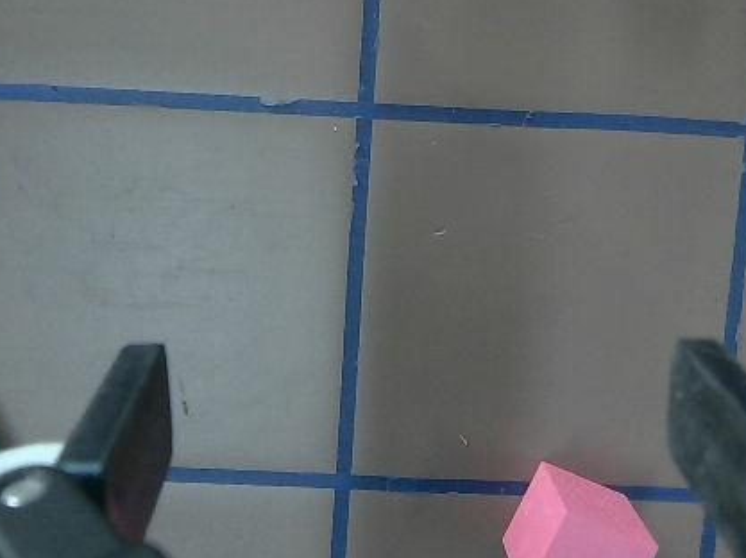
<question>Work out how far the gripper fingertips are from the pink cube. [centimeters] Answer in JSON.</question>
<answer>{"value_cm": 37.6}</answer>
